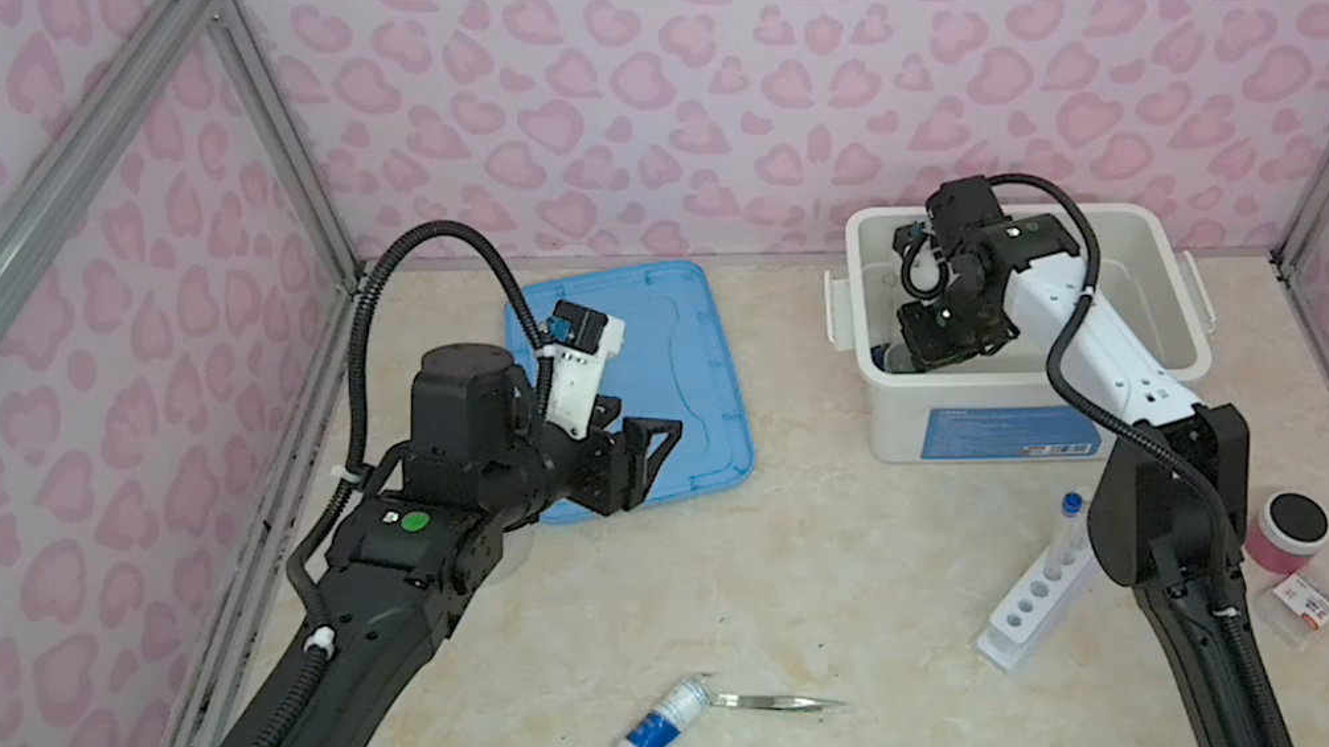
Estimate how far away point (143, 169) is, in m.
0.894
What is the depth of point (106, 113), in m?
0.795
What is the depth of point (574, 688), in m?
0.895
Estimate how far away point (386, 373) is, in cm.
113.1
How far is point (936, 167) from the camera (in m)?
1.166
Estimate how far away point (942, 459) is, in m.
1.027
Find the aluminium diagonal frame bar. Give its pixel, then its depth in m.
(183, 7), 0.895 m
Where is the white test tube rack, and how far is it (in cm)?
(1013, 627), 87.7 cm
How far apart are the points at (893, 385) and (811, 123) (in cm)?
35.6
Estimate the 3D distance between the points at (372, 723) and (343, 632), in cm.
4.9
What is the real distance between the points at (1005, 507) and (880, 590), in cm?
16.4
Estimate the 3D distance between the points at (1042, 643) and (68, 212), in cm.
87.9
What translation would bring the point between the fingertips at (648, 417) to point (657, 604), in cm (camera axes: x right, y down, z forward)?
-0.8, 18.9, 14.0
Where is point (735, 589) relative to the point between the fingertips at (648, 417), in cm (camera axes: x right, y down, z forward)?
6.6, 17.7, 15.5
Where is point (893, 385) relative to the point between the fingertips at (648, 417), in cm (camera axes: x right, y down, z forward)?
21.3, -2.1, 12.0
